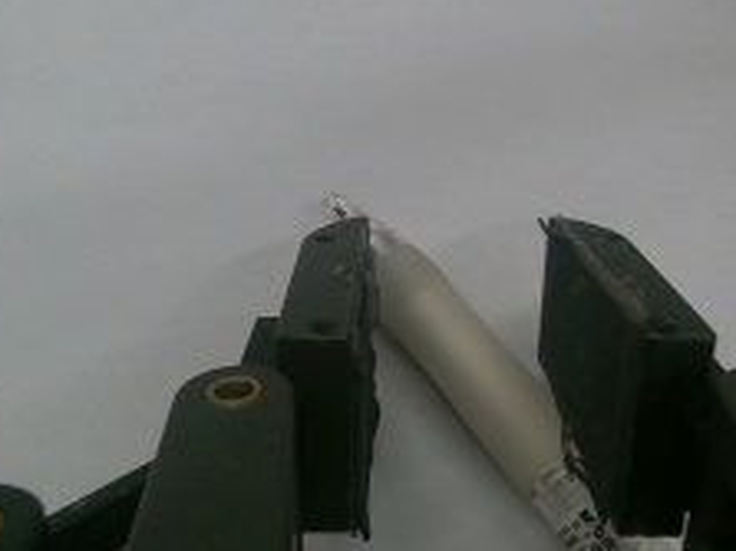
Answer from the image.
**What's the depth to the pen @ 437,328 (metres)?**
0.096 m

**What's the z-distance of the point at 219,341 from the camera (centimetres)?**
11.1 cm

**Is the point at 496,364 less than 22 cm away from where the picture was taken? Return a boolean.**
true

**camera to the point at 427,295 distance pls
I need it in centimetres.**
9.6 cm

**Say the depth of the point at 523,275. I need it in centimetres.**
11.6 cm

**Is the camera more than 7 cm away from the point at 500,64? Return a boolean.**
true

